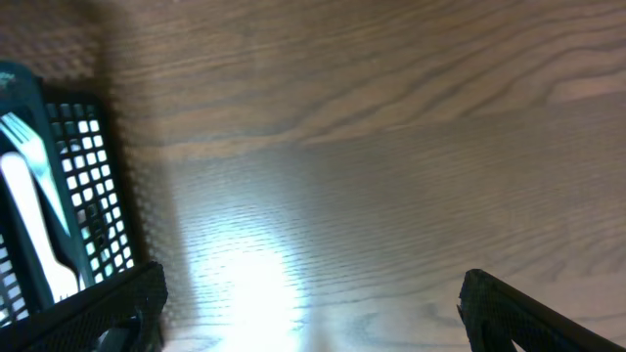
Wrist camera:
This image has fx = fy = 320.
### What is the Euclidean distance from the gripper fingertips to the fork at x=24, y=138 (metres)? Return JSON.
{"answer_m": 0.302}

